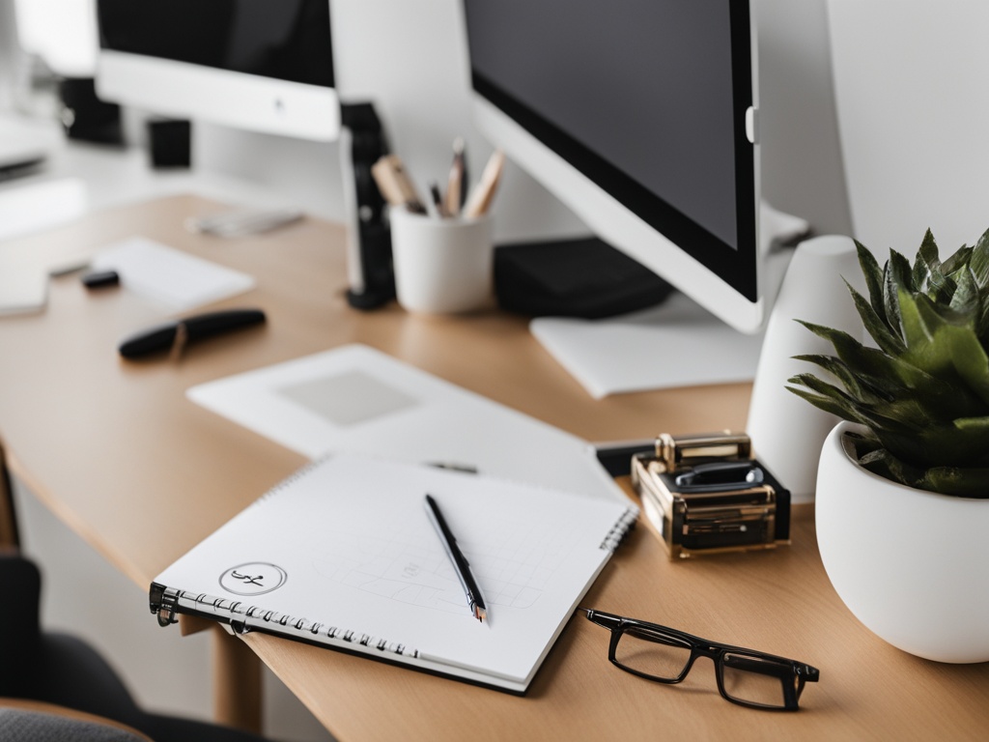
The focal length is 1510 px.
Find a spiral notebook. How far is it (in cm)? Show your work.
Position in the image: (400, 568)
Opposite edges: (162, 572), (602, 568)
Apparent size = √((602 - 162)² + (572 - 568)²) = 440 px
Physical size ≈ 25.2 cm
Distance = focal length · physical size / apparent size = 1510 · 25.2 / 440 = 86.5 cm
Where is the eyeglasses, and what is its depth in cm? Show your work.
Position in the image: (726, 658)
Opposite edges: (578, 609), (815, 682)
Apparent size = √((815 - 578)² + (682 - 609)²) = 248 px
Physical size ≈ 13.1 cm
Distance = focal length · physical size / apparent size = 1510 · 13.1 / 248 = 79.8 cm
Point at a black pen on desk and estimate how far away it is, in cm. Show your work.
Position in the image: (457, 560)
Opposite edges: (426, 495), (484, 620)
Apparent size = √((484 - 426)² + (620 - 495)²) = 138 px
Physical size ≈ 7.9 cm
Distance = focal length · physical size / apparent size = 1510 · 7.9 / 138 = 86.4 cm
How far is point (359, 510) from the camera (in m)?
0.923
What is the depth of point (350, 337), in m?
1.280
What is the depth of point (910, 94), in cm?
99.5
